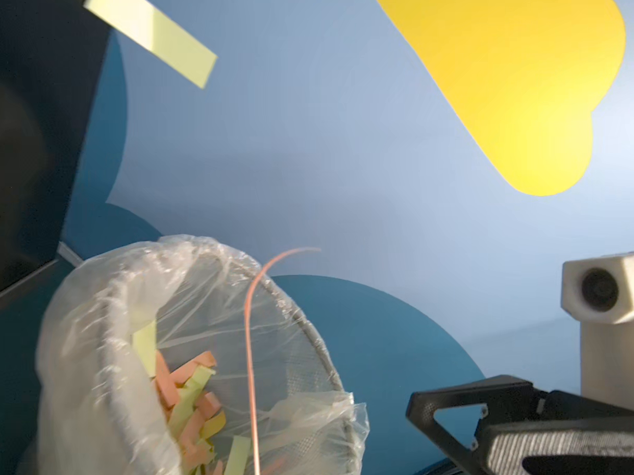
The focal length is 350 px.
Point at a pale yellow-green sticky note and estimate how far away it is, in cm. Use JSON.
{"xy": [113, 1], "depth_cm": 17.2}
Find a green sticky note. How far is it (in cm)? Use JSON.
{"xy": [241, 442], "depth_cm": 37.9}
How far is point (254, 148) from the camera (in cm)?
46.9
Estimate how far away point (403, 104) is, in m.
0.411
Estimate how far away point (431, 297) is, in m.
0.516
